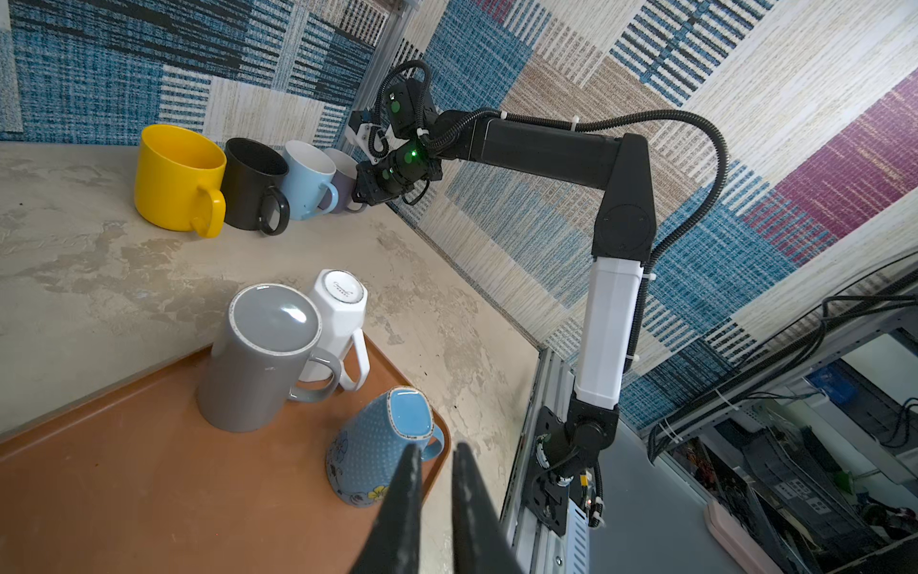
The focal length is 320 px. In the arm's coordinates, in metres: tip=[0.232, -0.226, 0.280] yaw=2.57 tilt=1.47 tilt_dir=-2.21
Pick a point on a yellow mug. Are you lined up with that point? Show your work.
Yellow mug: at (180, 202)
Where the gripper would land if lowered straight down: (438, 462)
Gap right in the image ≈ -0.237 m
Gap up in the image ≈ 0.321 m
Image right, in the arm's axes = (cos(yaw), sin(yaw)) = (cos(2.57), sin(2.57)) = (-0.841, 0.541)
Image up, in the arm's axes = (-sin(yaw), cos(yaw)) = (-0.541, -0.841)
Move = gap right × image right + gap up × image up = -0.237 × (-0.841, 0.541) + 0.321 × (-0.541, -0.841) = (0.026, -0.398) m
New position = tip + move = (0.232, -0.226) + (0.026, -0.398) = (0.258, -0.624) m
Length of the move = √(0.026² + (-0.398)²) = 0.399 m
Lined up (within 0.02 m)? 0.399 ≥ 0.02, so no
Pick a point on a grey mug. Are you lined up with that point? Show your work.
Grey mug: at (266, 341)
Where the gripper would land if lowered straight down: (438, 462)
Gap right in the image ≈ -0.072 m
Gap up in the image ≈ 0.140 m
Image right, in the arm's axes = (cos(yaw), sin(yaw)) = (cos(2.57), sin(2.57)) = (-0.841, 0.541)
Image up, in the arm's axes = (-sin(yaw), cos(yaw)) = (-0.541, -0.841)
Move = gap right × image right + gap up × image up = -0.072 × (-0.841, 0.541) + 0.140 × (-0.541, -0.841) = (-0.015, -0.157) m
New position = tip + move = (0.232, -0.226) + (-0.015, -0.157) = (0.217, -0.383) m
Length of the move = √((-0.015)² + (-0.157)²) = 0.158 m
Lined up (within 0.02 m)? 0.158 ≥ 0.02, so no
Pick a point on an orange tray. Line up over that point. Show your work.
Orange tray: at (132, 489)
Where the gripper would land if lowered straight down: (438, 462)
Gap right in the image ≈ -0.114 m
Gap up in the image ≈ 0.073 m, ignoring height (the point only appears below the landing spot because of the viewpoint)
Image right, in the arm's axes = (cos(yaw), sin(yaw)) = (cos(2.57), sin(2.57)) = (-0.841, 0.541)
Image up, in the arm's axes = (-sin(yaw), cos(yaw)) = (-0.541, -0.841)
Move = gap right × image right + gap up × image up = -0.114 × (-0.841, 0.541) + 0.073 × (-0.541, -0.841) = (0.056, -0.123) m
New position = tip + move = (0.232, -0.226) + (0.056, -0.123) = (0.288, -0.349) m
Length of the move = √(0.056² + (-0.123)²) = 0.135 m
Lined up already (within 0.02 m)? 0.135 ≥ 0.02, so no
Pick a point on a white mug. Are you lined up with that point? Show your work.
White mug: at (339, 293)
Where the gripper would land if lowered straight down: (438, 462)
Gap right in the image ≈ -0.033 m
Gap up in the image ≈ 0.230 m
Image right, in the arm's axes = (cos(yaw), sin(yaw)) = (cos(2.57), sin(2.57)) = (-0.841, 0.541)
Image up, in the arm's axes = (-sin(yaw), cos(yaw)) = (-0.541, -0.841)
Move = gap right × image right + gap up × image up = -0.033 × (-0.841, 0.541) + 0.230 × (-0.541, -0.841) = (-0.097, -0.211) m
New position = tip + move = (0.232, -0.226) + (-0.097, -0.211) = (0.135, -0.437) m
Length of the move = √((-0.097)² + (-0.211)²) = 0.232 m
Lined up (within 0.02 m)? 0.232 ≥ 0.02, so no
